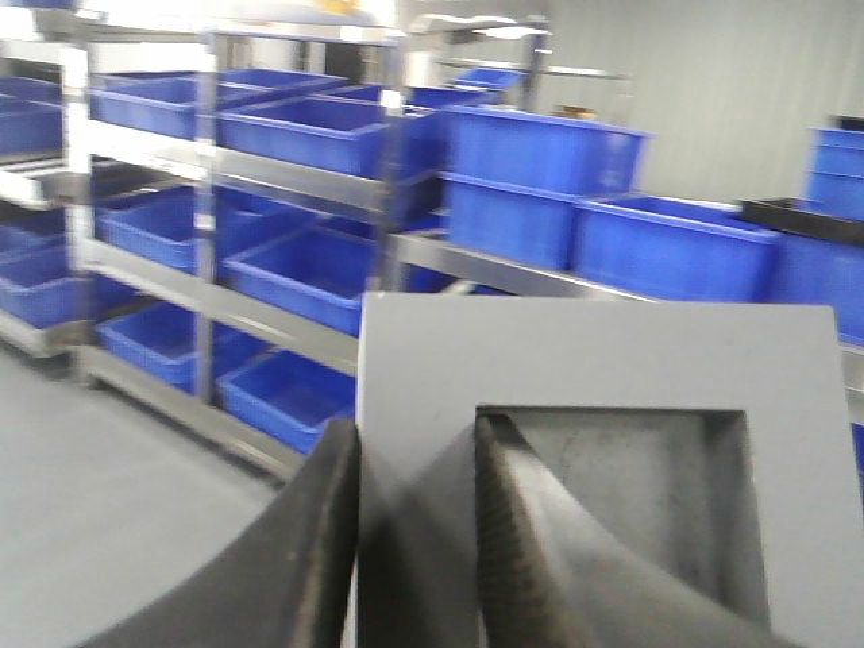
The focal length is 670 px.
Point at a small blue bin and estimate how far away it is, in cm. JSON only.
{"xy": [664, 249], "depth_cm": 127.6}
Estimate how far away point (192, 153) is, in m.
2.025
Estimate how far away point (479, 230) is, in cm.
156.8
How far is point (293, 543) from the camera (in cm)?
7.7
